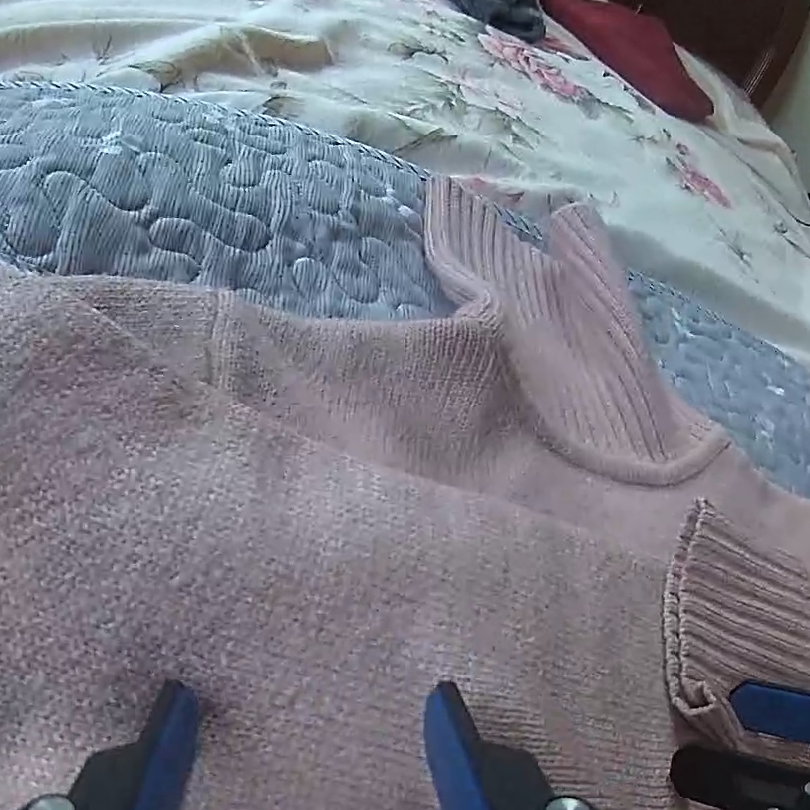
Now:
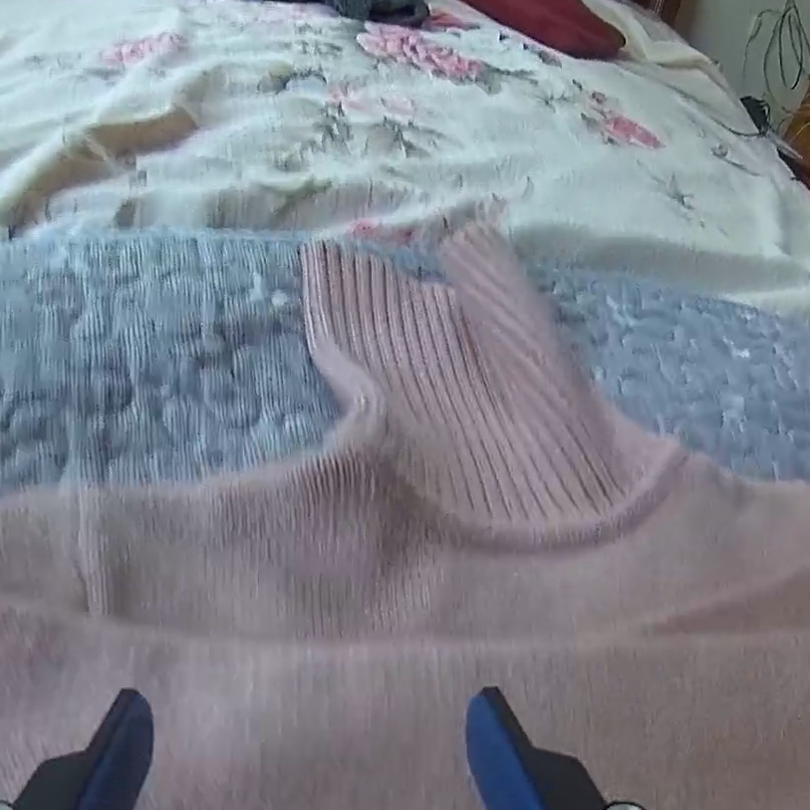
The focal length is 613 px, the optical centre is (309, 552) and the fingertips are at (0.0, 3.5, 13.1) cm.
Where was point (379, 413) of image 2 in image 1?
[501, 310]
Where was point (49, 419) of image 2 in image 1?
[190, 235]
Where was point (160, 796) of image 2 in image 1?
[273, 559]
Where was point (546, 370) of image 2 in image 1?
[629, 337]
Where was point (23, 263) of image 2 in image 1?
[179, 109]
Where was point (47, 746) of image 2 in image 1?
[159, 486]
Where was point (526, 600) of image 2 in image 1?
[590, 509]
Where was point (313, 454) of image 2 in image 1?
[447, 320]
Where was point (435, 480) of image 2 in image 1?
[533, 384]
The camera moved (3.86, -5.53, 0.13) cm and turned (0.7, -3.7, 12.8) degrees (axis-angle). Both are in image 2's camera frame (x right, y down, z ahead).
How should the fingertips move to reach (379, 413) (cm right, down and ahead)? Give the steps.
In image 1: (501, 310)
Lens distortion: too large to triangulate
Depth by eye: about 19.7 cm
Right of the camera = (x - centre x) * depth / focal length = (379 - 309) * 19.7 / 613 = 2.2 cm
Down from the camera = (y - centre y) * depth / focal length = (413 - 552) * 19.7 / 613 = -4.5 cm
Offset = (right, down, depth) - fingertips = (2.2, -4.5, 19.7) - (0.0, 3.5, 13.1) = (2.2, -8.0, 6.6) cm
Between the fingers? no
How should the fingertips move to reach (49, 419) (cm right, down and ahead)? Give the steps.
In image 1: (190, 235)
Lens distortion: too large to triangulate
Depth by eye: about 20.4 cm
Right of the camera: about -9.4 cm
Down from the camera: about -4.8 cm
Offset = (right, down, depth) - fingertips = (-9.4, -4.8, 20.4) - (0.0, 3.5, 13.1) = (-9.4, -8.3, 7.3) cm
Between the fingers? no
